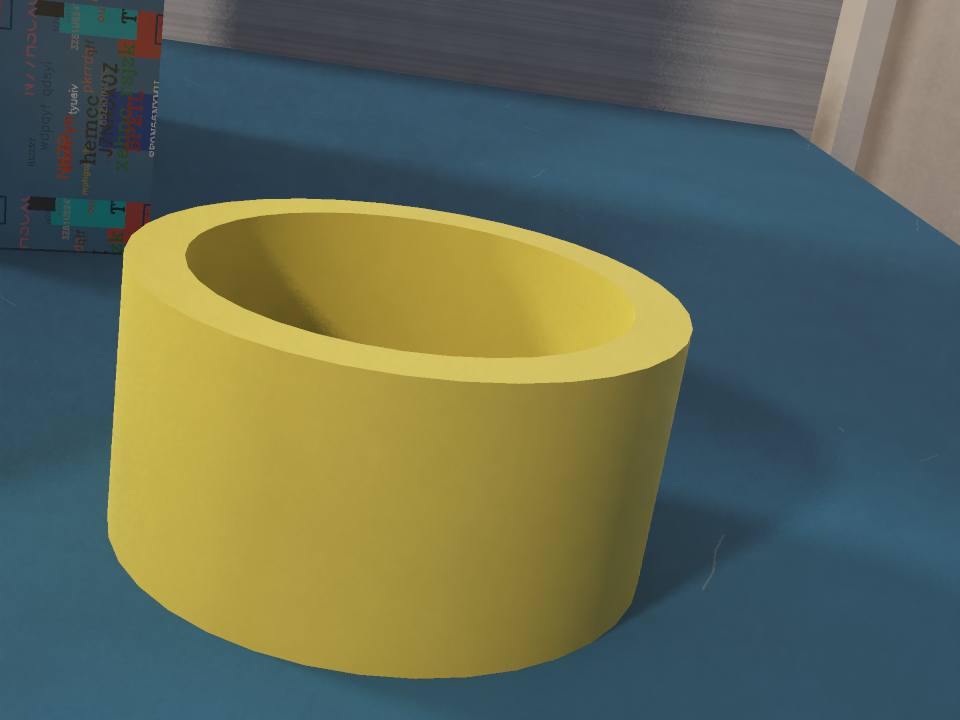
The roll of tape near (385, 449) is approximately 89 mm in width.
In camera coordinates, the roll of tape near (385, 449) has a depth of 187 mm.
